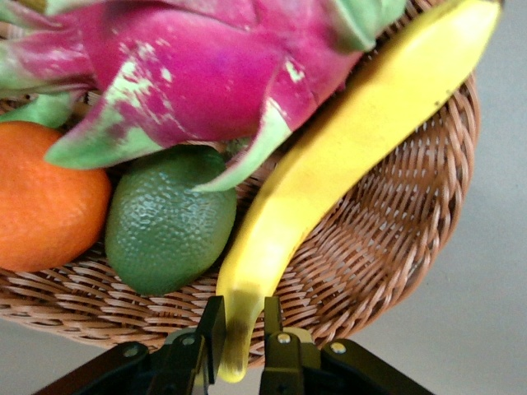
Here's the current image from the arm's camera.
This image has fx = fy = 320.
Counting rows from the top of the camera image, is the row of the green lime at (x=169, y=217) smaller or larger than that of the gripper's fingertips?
smaller

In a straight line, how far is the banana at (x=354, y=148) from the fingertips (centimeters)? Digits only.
9.9

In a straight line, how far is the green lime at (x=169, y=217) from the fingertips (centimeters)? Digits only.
6.3

